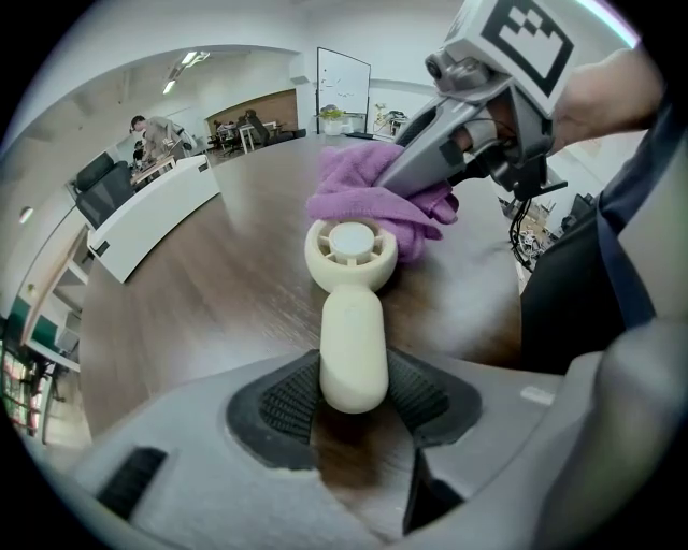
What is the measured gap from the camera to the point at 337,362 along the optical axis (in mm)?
82

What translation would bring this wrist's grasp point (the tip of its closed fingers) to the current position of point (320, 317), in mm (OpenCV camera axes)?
(-31, -17, 16)

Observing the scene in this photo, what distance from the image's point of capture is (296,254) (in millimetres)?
166

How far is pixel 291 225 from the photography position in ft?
0.642

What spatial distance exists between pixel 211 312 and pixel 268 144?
361.4 centimetres

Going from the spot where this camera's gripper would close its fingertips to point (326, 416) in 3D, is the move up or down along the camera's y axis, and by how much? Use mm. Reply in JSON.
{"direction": "down", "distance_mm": 40}

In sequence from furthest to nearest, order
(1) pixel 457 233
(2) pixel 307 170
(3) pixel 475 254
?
(2) pixel 307 170
(1) pixel 457 233
(3) pixel 475 254

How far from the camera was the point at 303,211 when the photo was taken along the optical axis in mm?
216

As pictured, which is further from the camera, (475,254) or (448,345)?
(475,254)

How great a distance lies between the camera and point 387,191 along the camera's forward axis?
11.9 cm

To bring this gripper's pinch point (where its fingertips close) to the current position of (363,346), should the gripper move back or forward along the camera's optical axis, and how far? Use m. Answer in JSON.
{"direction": "back", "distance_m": 0.024}

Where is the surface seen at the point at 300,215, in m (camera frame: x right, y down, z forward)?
(-0.066, -0.077, 0.209)

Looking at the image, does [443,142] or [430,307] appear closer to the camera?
[443,142]

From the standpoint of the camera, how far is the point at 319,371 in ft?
0.276

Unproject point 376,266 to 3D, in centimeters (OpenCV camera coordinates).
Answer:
(1.8, -0.3, 10.5)

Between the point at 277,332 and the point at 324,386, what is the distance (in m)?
0.058

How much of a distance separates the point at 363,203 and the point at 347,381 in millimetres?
121

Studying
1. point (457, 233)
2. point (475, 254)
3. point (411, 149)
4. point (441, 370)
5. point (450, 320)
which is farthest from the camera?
point (457, 233)

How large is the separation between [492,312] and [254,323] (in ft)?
0.734

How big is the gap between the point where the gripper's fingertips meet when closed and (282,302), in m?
0.074

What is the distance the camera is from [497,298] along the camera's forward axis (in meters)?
0.142

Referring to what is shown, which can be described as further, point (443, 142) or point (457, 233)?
point (457, 233)

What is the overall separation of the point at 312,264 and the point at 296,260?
0.189ft

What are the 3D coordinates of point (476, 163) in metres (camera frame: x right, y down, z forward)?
(0.106, -0.090, 0.100)

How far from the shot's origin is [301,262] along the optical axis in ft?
0.523

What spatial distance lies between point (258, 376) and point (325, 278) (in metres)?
0.069

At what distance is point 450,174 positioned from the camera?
9.9 centimetres
